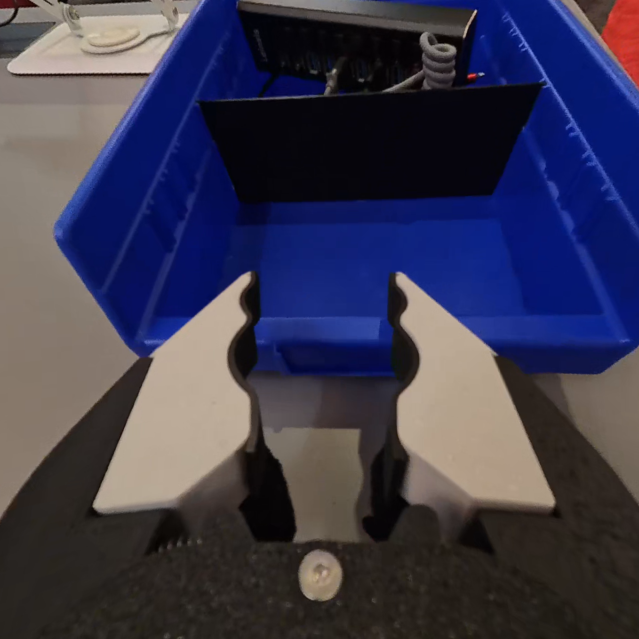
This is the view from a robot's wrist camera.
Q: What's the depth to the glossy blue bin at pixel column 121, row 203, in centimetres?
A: I'd estimate 15.7 centimetres.
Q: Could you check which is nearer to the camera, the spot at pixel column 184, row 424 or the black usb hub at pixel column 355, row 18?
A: That would be the spot at pixel column 184, row 424.
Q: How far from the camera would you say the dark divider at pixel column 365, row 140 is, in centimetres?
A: Roughly 23.2 centimetres from the viewpoint.
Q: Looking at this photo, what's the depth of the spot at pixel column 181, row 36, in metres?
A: Approximately 0.214 metres.
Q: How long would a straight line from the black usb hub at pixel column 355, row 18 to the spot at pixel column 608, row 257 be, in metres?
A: I'd say 0.211 metres.
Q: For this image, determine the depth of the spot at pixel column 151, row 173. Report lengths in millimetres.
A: Roughly 179 millimetres.
